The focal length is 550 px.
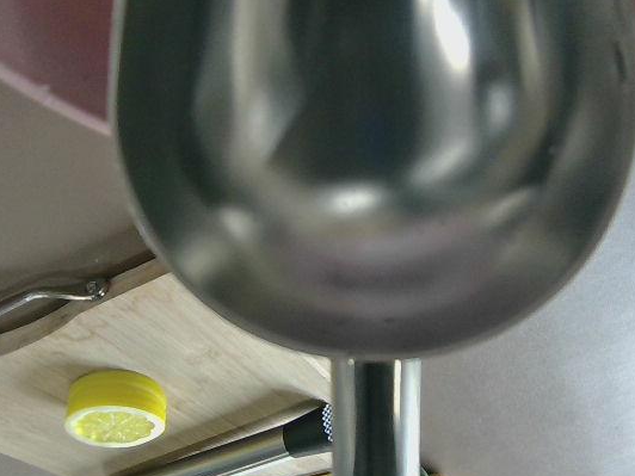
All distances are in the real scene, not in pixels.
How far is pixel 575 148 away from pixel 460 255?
32 mm

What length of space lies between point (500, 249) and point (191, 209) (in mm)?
63

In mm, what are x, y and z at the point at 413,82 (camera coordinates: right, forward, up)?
(20, 117, 33)

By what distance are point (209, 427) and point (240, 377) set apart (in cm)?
7.1

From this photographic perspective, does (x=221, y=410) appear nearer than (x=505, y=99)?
No

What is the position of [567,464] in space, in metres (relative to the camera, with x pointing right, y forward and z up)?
(0.267, 0.587, -0.242)

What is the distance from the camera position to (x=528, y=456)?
554 millimetres

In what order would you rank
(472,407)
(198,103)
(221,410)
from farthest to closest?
(472,407) > (221,410) > (198,103)

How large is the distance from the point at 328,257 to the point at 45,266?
228 mm

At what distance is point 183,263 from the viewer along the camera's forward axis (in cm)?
10.9

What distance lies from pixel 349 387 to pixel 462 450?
1.591ft

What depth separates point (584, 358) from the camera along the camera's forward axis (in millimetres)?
422

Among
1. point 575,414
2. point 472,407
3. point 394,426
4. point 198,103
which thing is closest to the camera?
point 394,426

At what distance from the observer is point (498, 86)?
117 mm

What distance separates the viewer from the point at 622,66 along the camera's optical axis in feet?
0.381

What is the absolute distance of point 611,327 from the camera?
393 mm

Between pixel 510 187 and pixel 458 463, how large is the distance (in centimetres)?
50.4

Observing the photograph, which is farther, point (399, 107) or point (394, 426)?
point (399, 107)

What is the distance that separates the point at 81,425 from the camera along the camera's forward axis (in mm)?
336

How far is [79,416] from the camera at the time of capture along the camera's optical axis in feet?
1.076

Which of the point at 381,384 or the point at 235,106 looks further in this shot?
the point at 235,106

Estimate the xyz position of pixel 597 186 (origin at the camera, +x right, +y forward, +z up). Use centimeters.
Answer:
(5.7, 11.3, 1.1)

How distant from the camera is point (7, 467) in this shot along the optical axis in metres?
0.449
